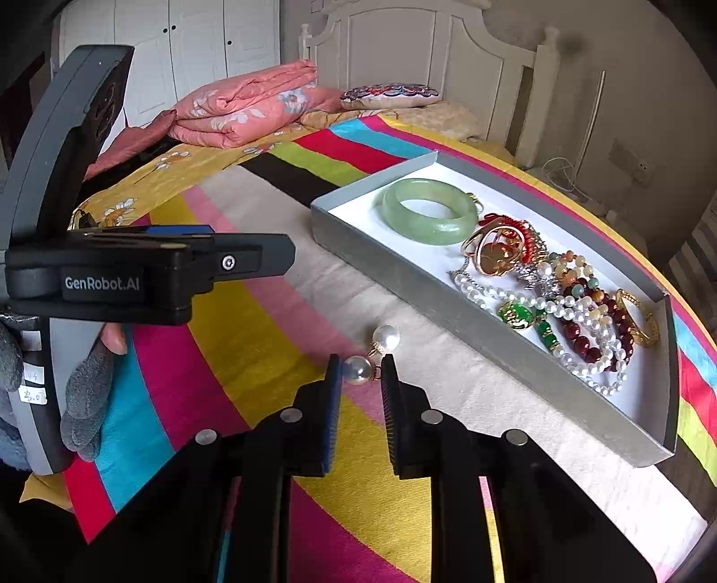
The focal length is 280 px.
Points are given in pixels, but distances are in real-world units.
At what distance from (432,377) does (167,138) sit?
1.43 meters

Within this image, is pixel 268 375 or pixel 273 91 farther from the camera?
pixel 273 91

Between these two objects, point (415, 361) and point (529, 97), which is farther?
point (529, 97)

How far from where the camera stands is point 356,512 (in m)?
0.09

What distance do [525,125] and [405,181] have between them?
2.909 feet

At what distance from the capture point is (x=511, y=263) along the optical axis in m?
0.17

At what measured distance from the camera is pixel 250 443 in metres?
0.06

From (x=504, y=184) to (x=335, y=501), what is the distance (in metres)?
0.28

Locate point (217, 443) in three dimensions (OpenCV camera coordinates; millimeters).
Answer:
(-39, 40, 61)

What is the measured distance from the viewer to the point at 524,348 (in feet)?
0.37

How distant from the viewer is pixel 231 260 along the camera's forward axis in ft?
0.32

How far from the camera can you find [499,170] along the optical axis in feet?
1.04

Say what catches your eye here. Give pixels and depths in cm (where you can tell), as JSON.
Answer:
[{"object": "gold ring", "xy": [493, 251]}, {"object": "green bangle", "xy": [430, 211]}, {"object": "pearl earrings", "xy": [386, 338], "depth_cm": 13.6}, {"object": "grey tray", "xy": [448, 314], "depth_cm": 13.9}, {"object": "striped blanket", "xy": [278, 341], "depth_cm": 14.4}, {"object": "bare white floor", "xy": [359, 211], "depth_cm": 21.3}]

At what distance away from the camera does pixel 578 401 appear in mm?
100

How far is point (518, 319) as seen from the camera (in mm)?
147

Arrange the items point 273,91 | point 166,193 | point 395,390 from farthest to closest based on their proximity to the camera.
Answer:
1. point 273,91
2. point 166,193
3. point 395,390

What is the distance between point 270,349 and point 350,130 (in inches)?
14.79

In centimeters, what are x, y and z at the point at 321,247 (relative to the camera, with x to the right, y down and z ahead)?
(-2.7, -3.5, 19.4)
